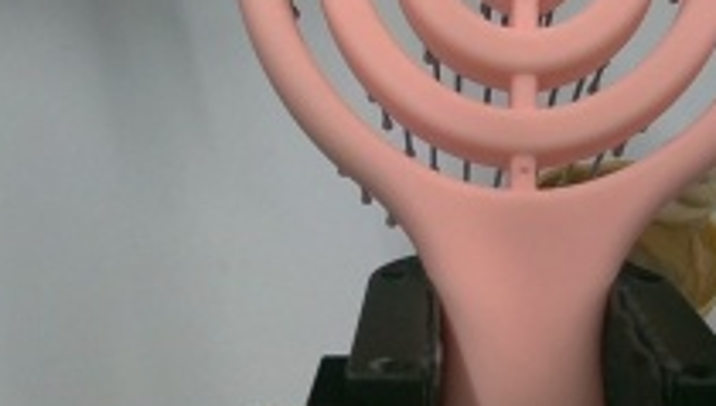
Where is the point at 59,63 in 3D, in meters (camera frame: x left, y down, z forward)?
(0.135, -0.063, 0.361)

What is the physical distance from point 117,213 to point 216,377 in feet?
0.277

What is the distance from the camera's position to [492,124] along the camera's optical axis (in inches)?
3.47

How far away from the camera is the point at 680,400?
65 mm

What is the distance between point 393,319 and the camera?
83 millimetres

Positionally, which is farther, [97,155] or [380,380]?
[97,155]

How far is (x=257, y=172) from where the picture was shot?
33.9 centimetres

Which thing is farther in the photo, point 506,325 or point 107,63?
point 107,63

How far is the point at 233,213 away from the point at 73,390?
0.310 feet

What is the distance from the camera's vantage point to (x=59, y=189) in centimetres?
32.9

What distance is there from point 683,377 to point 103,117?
32.1 cm

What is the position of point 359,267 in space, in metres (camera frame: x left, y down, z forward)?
(-0.002, 0.028, 0.318)

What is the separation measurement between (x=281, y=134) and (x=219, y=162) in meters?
0.030

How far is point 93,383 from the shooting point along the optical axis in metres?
0.289

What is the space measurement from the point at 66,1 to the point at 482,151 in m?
0.339

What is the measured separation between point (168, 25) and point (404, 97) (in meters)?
0.310

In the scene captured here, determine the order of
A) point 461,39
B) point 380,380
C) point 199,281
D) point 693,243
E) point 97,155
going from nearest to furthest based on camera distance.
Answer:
point 380,380 < point 461,39 < point 693,243 < point 199,281 < point 97,155

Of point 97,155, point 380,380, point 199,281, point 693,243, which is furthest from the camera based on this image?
point 97,155

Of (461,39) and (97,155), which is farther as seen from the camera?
(97,155)

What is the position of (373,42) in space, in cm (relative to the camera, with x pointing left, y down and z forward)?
(-0.2, -1.9, 9.2)

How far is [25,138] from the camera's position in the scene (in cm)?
34.0

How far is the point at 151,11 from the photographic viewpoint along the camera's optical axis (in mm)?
379

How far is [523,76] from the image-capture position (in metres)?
0.091
